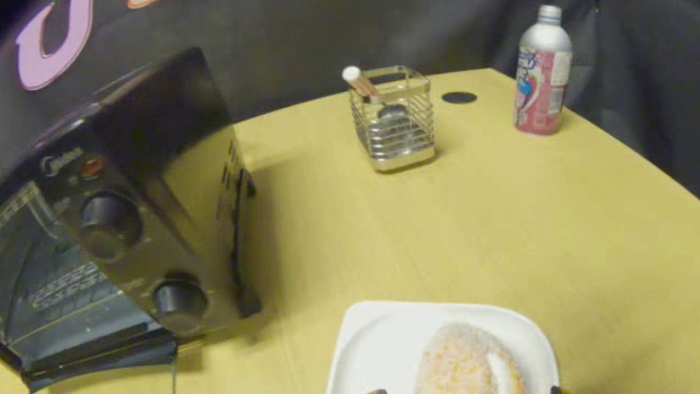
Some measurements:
<question>From where this photo was taken, how far away is point (599,103)? (Unit: metres)</question>
<answer>0.719</answer>
<question>Range to point (402,363)? (Unit: metres)</question>
<answer>0.198</answer>
<question>i need the depth for point (350,316)
(Unit: metres)</question>
<answer>0.238</answer>
<question>Could you tell me how far apart point (599,103) and point (350,316) really are? (Unit: metres)</question>
<answer>0.861</answer>
<question>Hey, which is nearer the camera, point (262,142) or point (169,277)?</question>
<answer>point (169,277)</answer>
